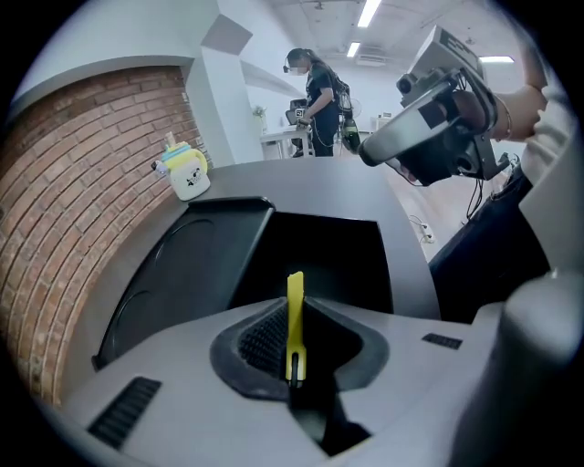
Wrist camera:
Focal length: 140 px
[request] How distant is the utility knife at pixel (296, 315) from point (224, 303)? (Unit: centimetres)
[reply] 5.6 centimetres
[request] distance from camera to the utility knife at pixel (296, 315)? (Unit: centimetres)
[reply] 10.1 centimetres
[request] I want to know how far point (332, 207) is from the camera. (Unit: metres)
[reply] 0.245 metres
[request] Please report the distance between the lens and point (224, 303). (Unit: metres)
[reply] 0.082 metres
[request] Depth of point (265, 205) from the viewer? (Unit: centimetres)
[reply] 15.1 centimetres
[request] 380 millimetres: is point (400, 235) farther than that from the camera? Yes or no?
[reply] no
